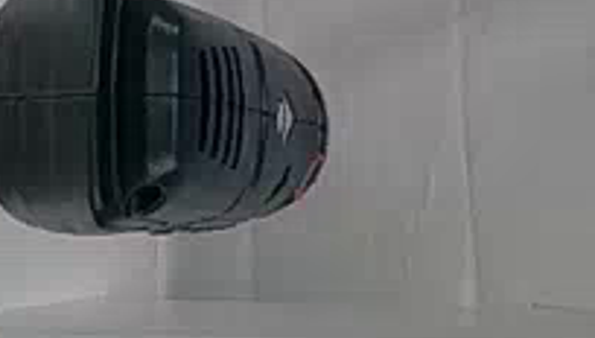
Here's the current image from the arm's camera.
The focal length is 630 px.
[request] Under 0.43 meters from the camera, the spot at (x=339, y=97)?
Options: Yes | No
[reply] No
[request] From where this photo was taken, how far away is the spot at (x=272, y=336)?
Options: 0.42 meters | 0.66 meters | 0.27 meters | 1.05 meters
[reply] 0.27 meters
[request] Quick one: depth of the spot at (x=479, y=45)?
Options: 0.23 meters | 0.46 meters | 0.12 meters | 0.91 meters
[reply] 0.91 meters
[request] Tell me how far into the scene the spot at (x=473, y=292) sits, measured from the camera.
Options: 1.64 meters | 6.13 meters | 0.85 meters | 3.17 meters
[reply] 0.85 meters
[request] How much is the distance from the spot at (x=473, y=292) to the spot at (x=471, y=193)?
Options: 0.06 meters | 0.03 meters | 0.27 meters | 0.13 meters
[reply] 0.13 meters
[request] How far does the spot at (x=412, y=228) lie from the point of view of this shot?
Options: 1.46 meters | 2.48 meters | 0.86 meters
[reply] 0.86 meters
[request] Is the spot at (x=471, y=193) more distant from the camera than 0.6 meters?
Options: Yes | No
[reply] Yes
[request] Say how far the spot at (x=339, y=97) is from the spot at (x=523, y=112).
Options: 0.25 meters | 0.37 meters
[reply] 0.25 meters
